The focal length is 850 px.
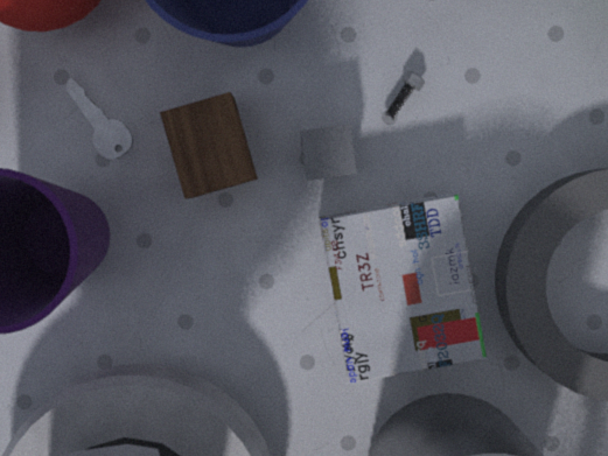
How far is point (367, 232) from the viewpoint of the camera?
40.9 centimetres

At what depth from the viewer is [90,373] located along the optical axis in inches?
17.13

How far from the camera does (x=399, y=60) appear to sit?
43.4cm

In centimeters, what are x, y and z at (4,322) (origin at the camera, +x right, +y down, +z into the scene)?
(-12.1, 3.8, 34.2)

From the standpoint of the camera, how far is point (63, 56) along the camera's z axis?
432mm

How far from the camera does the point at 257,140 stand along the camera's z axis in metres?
0.435

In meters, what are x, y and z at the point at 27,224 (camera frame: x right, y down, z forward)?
(-0.142, -0.002, 0.432)

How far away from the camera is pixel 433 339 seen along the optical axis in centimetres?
41.2

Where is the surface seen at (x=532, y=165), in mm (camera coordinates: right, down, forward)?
(117, -32, 437)

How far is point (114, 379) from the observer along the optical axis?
0.408 metres

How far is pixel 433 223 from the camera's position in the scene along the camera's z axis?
0.409m

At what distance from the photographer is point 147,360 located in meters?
0.440
